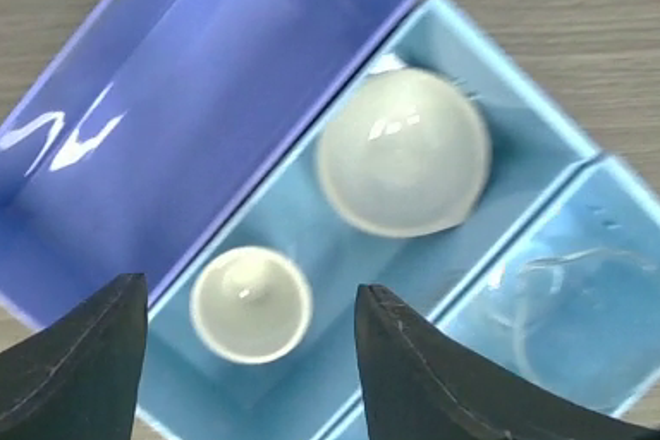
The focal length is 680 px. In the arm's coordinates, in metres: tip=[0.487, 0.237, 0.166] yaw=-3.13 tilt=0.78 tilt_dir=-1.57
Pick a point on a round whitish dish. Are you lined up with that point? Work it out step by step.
Round whitish dish: pixel (404, 153)
Spot straight below the gripper: (252, 227)
Error right in the image ≈ 0.060 m
Error up in the image ≈ 0.032 m
Image right, in the arm's axes = (cos(yaw), sin(yaw)) = (cos(-3.13), sin(-3.13)) = (-1.000, -0.012)
Image up, in the arm's axes = (-sin(yaw), cos(yaw)) = (0.012, -1.000)
Move = error right × image right + error up × image up = 0.060 × (-1.000, -0.012) + 0.032 × (0.012, -1.000) = (-0.060, -0.033) m
Target = tip + move = (0.487, 0.237) + (-0.060, -0.033) = (0.427, 0.204) m
Distance to move = √((-0.060)² + (-0.033)²) = 0.068 m
Lined up (within 0.02 m)? 0.068 ≥ 0.02, so no
